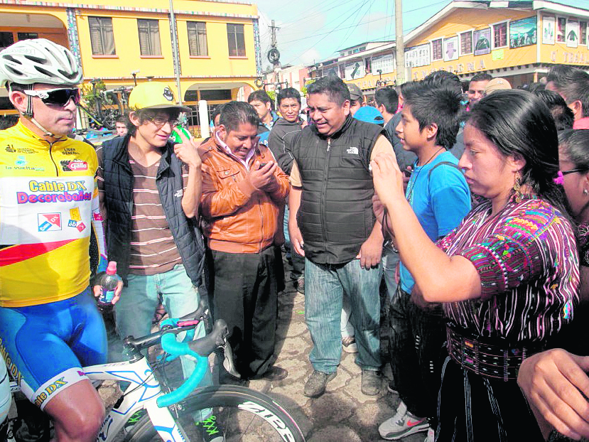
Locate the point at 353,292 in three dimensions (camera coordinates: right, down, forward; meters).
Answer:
(0.45, 0.54, 3.13)

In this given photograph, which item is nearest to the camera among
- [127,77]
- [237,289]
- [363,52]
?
[237,289]

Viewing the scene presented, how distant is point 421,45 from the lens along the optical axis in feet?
94.8

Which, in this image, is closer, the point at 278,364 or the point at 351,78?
the point at 278,364

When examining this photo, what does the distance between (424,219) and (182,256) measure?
1563mm

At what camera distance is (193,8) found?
1114 inches

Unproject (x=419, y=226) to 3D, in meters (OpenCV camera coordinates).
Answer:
(0.41, 0.02, 1.35)

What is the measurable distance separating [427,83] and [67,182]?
2325mm

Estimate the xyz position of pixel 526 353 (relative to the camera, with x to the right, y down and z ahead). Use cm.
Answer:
(83, 47, 145)

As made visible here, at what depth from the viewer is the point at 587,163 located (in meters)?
2.13

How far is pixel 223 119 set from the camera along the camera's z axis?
3.16m

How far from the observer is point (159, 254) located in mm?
2745

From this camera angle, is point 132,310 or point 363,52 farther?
point 363,52

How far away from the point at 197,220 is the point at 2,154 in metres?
1.19

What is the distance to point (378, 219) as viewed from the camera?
2704mm

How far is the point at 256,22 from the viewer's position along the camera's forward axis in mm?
30666

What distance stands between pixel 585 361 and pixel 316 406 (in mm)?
2566

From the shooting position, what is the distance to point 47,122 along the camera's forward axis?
213cm

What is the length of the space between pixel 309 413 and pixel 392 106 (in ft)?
16.3

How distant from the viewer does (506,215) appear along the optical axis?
143 cm

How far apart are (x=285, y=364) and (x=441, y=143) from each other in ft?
7.58

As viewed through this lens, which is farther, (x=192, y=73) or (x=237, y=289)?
(x=192, y=73)

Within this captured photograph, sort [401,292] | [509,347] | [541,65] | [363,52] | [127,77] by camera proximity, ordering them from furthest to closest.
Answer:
[363,52], [127,77], [541,65], [401,292], [509,347]
